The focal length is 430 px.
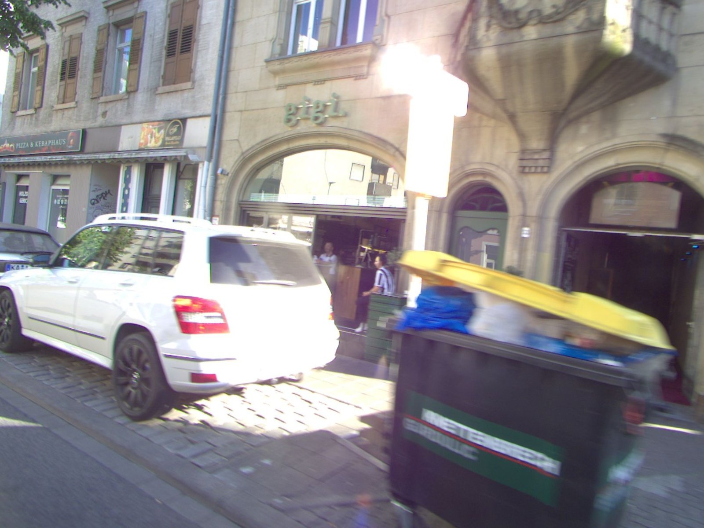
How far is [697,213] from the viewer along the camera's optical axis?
9.23 meters

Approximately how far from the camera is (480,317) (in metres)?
2.20

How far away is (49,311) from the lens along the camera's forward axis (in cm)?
465

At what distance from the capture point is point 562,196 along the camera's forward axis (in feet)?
20.1

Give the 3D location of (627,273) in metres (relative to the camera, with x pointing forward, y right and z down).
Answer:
(13.35, 8.85, 0.28)

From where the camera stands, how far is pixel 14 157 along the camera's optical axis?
16096 mm

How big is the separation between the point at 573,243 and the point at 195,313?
6.38m

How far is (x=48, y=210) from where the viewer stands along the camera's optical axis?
1514cm

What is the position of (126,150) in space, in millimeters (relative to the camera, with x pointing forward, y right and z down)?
(12064, -5958, -2899)

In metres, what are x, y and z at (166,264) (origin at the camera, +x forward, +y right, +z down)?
(3.58, -1.48, 0.00)

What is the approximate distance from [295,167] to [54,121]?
28.3 feet

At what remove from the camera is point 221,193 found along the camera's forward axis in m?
10.0

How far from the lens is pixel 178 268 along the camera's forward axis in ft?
12.0

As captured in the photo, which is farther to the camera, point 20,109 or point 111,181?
point 20,109

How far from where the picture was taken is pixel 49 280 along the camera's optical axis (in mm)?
4702

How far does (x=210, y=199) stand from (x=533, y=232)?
7038 mm

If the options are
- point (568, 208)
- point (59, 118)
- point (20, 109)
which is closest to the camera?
point (568, 208)

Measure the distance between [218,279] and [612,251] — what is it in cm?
1397

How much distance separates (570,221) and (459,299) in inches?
256

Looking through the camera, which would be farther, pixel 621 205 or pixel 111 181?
pixel 111 181

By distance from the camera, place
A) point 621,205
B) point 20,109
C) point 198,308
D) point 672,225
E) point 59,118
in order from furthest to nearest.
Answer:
point 20,109 → point 59,118 → point 621,205 → point 672,225 → point 198,308

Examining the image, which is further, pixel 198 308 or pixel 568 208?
pixel 568 208

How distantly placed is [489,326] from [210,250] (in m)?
2.47
